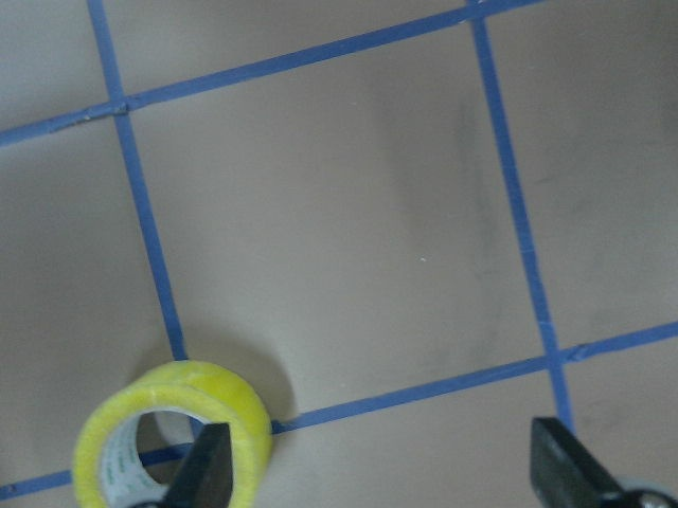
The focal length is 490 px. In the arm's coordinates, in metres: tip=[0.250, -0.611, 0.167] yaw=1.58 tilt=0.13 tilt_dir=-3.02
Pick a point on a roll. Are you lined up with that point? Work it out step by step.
Roll: at (175, 438)
Where the gripper would land: (363, 344)
Error right in the image ≈ -0.132 m
Error up in the image ≈ -0.065 m
Image right, in the arm's axes = (cos(yaw), sin(yaw)) = (cos(1.58), sin(1.58)) = (-0.009, 1.000)
Image up, in the arm's axes = (-sin(yaw), cos(yaw)) = (-1.000, -0.009)
Move = error right × image right + error up × image up = -0.132 × (-0.009, 1.000) + (-0.065) × (-1.000, -0.009) = (0.066, -0.131) m
Target = tip + move = (0.250, -0.611) + (0.066, -0.131) = (0.316, -0.742) m
Distance to move = √(0.066² + (-0.131)²) = 0.147 m
Lined up (within 0.02 m)? 0.147 ≥ 0.02, so no
